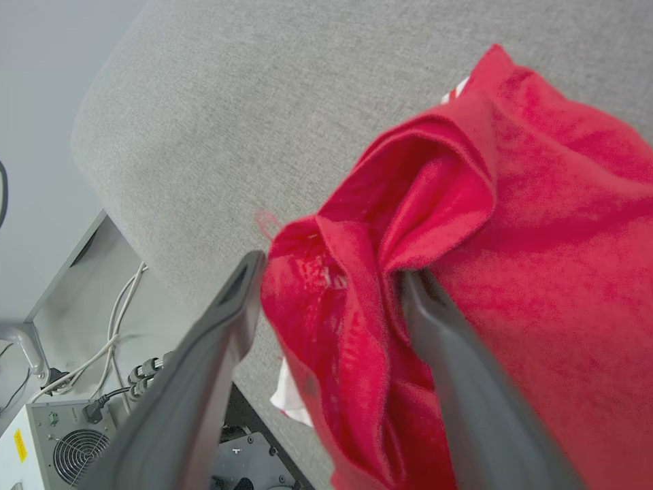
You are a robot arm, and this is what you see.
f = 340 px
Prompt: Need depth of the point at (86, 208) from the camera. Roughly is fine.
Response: 93 cm.

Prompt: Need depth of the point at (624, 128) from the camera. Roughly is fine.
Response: 11 cm.

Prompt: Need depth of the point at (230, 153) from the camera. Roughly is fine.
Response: 24 cm.

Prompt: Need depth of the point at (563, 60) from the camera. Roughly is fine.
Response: 14 cm.

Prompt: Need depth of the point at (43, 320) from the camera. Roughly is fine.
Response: 99 cm.

